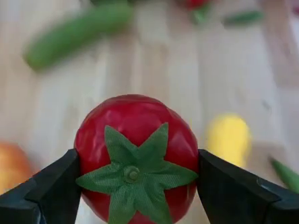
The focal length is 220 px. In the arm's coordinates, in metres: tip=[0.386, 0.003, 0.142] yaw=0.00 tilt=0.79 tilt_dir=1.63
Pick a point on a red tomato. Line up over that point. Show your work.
Red tomato: pixel (135, 158)
Spot straight below the gripper: (138, 161)
Error right in the picture ≈ -0.002 m
Error up in the picture ≈ -0.005 m
Picture right, in the arm's axes = (cos(yaw), sin(yaw)) = (cos(0.00), sin(0.00)) = (1.000, 0.000)
Picture up, in the arm's axes = (-sin(yaw), cos(yaw)) = (0.000, 1.000)
Move = error right × picture right + error up × picture up = -0.002 × (1.000, 0.000) + (-0.005) × (0.000, 1.000) = (-0.002, -0.005) m
Target = tip + move = (0.386, 0.003) + (-0.002, -0.005) = (0.384, -0.002) m
Distance to move = √((-0.002)² + (-0.005)²) = 0.005 m
Already lined up (within 0.02 m)? 0.005 < 0.02, so yes
